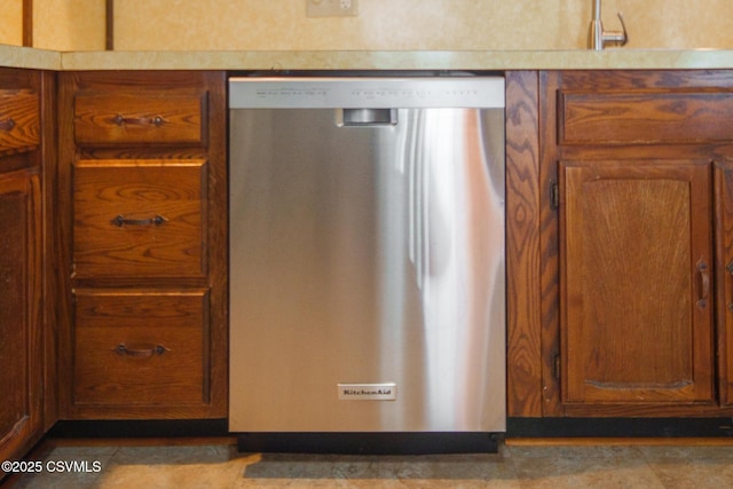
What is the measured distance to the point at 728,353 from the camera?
1.59 metres

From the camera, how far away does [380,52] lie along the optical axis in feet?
5.14

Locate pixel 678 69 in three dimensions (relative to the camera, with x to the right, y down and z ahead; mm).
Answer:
(635, -357, 1568)

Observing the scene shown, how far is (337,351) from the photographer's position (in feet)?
5.16

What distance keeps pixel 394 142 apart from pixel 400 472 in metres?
0.67

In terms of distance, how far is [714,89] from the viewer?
157cm

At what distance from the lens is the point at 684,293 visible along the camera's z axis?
159 cm

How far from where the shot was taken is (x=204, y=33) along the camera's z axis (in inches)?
85.2

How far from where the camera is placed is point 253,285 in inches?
61.6

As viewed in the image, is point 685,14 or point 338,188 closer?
point 338,188

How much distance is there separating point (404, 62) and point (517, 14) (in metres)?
0.74

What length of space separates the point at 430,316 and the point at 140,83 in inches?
30.0

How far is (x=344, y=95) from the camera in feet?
5.05

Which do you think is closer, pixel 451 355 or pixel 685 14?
pixel 451 355

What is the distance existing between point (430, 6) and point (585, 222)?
89cm

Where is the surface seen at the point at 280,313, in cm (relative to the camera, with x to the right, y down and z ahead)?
(-18, 14, 157)

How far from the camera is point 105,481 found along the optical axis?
153cm

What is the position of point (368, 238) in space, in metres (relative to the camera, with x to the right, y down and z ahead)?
(0.00, -0.01, 1.56)

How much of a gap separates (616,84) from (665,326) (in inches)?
20.1

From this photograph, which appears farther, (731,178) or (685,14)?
(685,14)

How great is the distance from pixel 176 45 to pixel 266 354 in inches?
40.9
